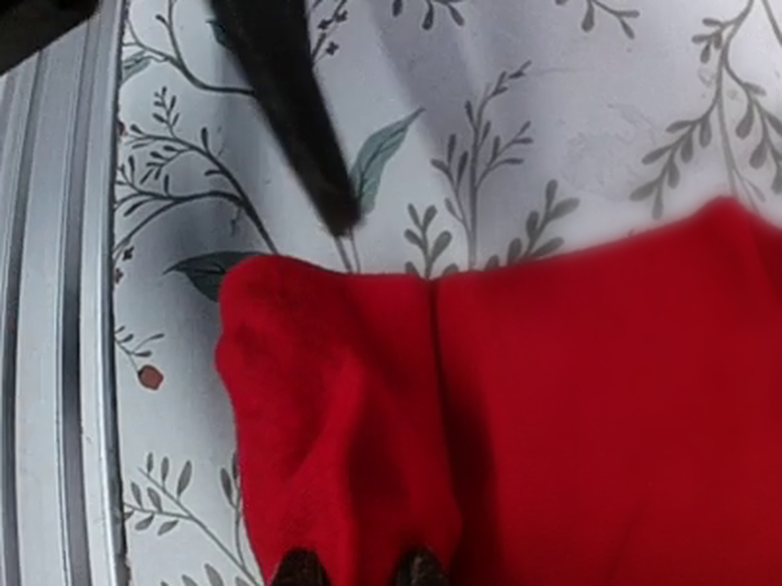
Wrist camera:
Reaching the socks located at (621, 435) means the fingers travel 0.04 m right, 0.01 m up and 0.02 m forward.
